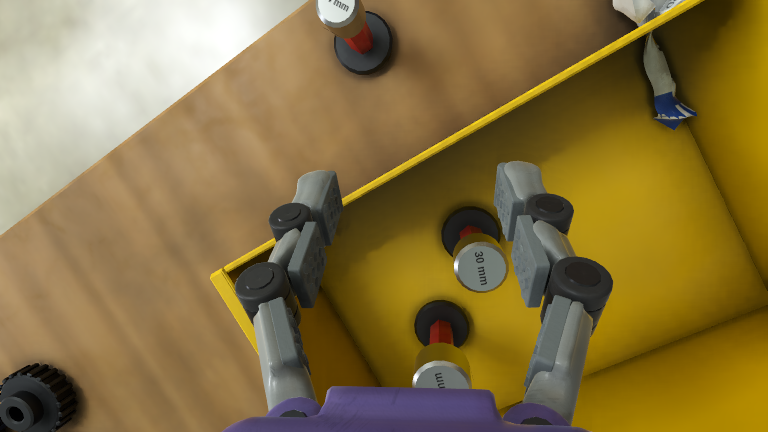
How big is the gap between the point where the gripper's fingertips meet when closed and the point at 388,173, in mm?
69

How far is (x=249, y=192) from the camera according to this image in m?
0.316

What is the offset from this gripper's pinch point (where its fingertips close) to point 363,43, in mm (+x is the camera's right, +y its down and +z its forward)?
(-25, -112, 127)

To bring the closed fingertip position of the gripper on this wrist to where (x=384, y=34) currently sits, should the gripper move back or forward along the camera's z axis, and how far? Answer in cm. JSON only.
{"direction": "forward", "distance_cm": 14.4}

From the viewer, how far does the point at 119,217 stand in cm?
33.6

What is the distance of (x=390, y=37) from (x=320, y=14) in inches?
3.26

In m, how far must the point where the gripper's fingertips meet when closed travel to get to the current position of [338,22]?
0.128

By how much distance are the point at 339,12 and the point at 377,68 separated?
3.15 inches

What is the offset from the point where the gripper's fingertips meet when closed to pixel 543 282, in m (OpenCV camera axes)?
(0.029, 0.021, -0.034)

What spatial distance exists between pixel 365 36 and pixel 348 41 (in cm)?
1.3

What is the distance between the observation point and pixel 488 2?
26.9cm

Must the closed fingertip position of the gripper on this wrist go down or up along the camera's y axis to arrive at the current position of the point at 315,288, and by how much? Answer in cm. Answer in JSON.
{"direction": "down", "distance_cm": 2.6}

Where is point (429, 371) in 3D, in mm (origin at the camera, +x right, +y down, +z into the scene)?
(27, 92, 225)

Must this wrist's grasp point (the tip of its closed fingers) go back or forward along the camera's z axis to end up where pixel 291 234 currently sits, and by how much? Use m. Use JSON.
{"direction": "back", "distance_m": 0.021}

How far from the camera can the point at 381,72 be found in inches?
11.28

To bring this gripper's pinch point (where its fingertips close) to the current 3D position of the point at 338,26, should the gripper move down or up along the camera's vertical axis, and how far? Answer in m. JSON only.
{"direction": "up", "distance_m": 0.098}

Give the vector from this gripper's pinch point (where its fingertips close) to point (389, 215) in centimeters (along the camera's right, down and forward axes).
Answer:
(-0.7, 0.4, 16.9)

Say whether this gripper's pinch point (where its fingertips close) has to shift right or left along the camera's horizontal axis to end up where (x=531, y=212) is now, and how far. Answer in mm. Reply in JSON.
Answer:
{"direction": "right", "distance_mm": 30}

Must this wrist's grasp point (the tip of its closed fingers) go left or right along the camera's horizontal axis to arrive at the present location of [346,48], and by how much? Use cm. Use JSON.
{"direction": "left", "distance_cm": 3.8}

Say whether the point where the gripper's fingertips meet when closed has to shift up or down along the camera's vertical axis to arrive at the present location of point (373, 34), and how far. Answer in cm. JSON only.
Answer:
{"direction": "up", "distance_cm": 12.7}
